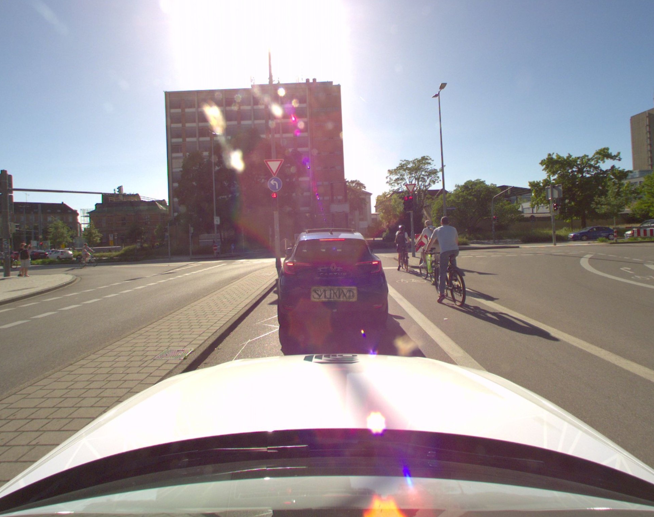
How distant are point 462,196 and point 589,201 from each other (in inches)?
620

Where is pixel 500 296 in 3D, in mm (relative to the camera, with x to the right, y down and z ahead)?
(3892, 829, 7482)

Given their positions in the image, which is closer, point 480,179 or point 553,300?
point 553,300

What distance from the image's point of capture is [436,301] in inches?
284

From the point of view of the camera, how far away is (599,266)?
11.9 meters

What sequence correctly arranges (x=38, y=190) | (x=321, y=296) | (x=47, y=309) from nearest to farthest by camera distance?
(x=321, y=296) → (x=47, y=309) → (x=38, y=190)

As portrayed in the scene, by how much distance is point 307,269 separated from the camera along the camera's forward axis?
5.08 metres

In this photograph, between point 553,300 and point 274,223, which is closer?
point 553,300

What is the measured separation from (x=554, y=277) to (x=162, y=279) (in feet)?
44.7

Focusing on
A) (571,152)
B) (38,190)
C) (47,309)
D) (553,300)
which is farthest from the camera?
(571,152)

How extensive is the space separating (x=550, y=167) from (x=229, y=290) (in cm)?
5188

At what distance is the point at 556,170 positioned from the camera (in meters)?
45.9

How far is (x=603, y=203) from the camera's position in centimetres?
4091

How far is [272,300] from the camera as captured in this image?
7.56 m

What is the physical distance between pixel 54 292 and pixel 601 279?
17307 mm

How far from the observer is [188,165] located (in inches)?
1958

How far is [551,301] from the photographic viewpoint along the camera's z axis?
6995 mm

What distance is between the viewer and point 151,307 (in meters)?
7.23

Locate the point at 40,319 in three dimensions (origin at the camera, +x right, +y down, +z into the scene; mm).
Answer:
(-5957, 1231, 6912)

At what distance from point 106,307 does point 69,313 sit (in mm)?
663

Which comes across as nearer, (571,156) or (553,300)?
(553,300)

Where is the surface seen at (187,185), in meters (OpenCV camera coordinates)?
(-21.52, -11.07, 49.36)

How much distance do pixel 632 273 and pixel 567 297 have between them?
5.33 meters
